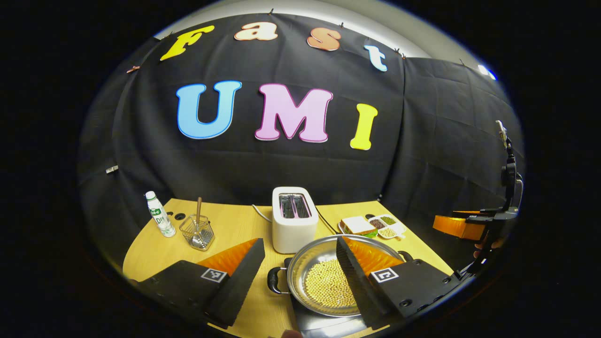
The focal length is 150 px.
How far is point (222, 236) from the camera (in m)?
0.450
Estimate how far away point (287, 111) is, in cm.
65.8
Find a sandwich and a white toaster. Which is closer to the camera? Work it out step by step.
Sandwich: pixel (355, 226), depth ≈ 48.3 cm
White toaster: pixel (295, 219), depth ≈ 37.1 cm
Depths: 37.1 < 48.3
Answer: white toaster
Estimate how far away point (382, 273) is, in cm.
6.1
